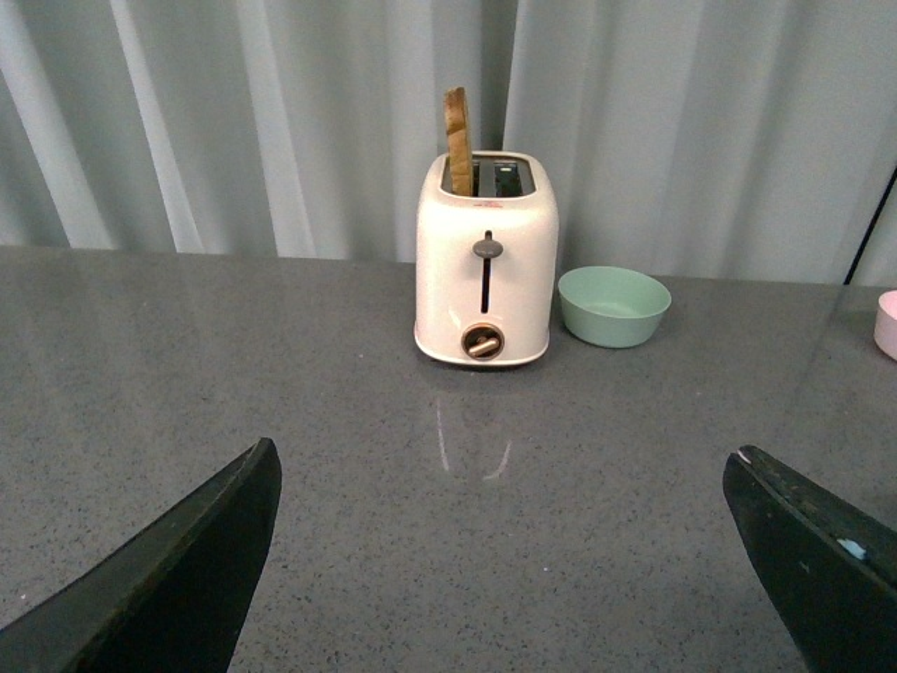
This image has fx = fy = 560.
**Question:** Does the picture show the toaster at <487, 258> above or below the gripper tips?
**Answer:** above

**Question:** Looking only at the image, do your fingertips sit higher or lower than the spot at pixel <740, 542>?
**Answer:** higher

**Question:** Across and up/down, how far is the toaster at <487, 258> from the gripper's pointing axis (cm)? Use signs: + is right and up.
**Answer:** (2, -10)

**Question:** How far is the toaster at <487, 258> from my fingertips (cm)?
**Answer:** 37

